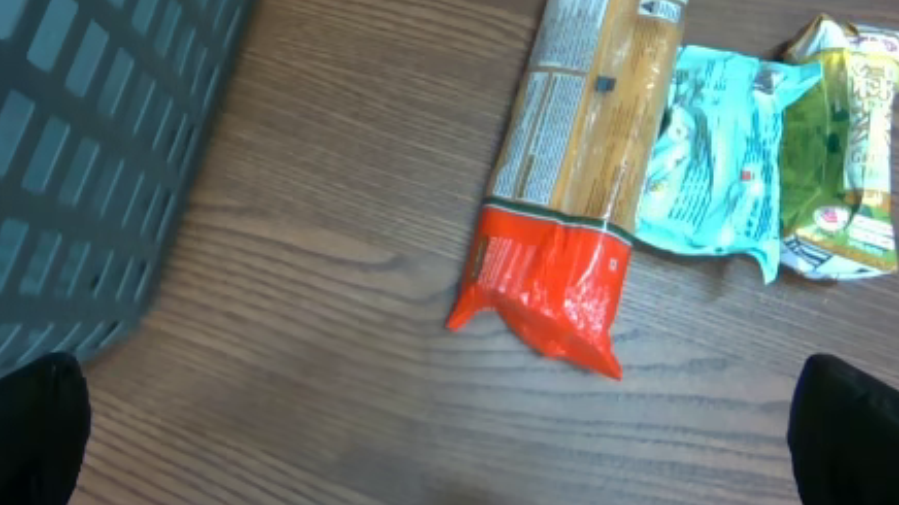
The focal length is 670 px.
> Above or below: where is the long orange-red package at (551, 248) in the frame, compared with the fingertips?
Above.
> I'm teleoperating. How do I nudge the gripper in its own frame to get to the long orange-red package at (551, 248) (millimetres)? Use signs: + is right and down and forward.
[+60, +111, +202]
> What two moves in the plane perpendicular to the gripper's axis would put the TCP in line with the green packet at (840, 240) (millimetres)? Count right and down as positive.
[+195, +101]
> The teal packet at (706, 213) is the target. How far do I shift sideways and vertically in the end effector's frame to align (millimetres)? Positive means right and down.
[+140, +102]
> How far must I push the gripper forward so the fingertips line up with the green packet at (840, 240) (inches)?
7.6
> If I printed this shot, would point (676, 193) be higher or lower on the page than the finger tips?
Higher.
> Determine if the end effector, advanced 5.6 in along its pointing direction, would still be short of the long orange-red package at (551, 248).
Yes.
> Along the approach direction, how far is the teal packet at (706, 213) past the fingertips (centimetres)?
21.9
